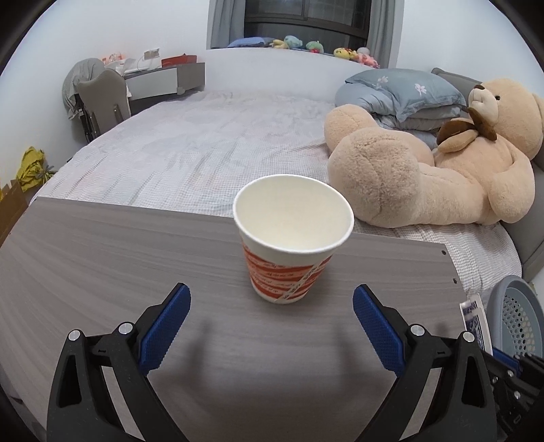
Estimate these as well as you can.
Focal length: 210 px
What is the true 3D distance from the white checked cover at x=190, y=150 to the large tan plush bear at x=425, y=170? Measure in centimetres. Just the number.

61.6

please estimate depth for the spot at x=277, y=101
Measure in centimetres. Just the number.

114.2

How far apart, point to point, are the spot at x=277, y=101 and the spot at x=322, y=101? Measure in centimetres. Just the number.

43.1

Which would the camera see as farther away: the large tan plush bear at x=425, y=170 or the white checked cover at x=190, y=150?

white checked cover

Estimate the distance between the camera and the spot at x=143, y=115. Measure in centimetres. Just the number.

86.6

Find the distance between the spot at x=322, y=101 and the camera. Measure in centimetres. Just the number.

133.7

